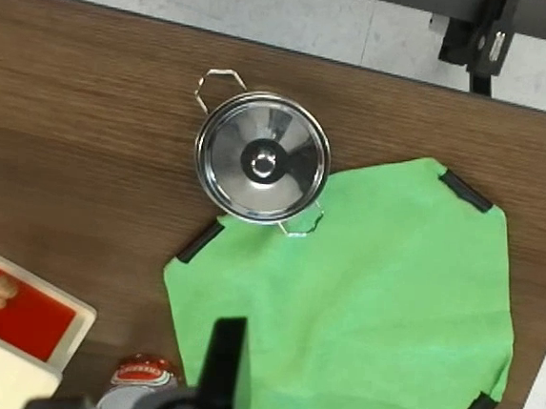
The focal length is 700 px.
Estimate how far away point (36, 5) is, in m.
0.524
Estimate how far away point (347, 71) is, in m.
0.545
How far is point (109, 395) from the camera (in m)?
0.635
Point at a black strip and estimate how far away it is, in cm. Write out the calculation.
Pixel: (464, 192)
Opposite edges: (443, 174), (488, 210)
Span in pixels = sqrt((488 - 443)**2 + (210 - 174)**2) = 58 px
Physical span ~ 4.9 cm
Distance = focal length * physical span / span in pixels = 700 * 4.9 / 58 = 59.1 cm
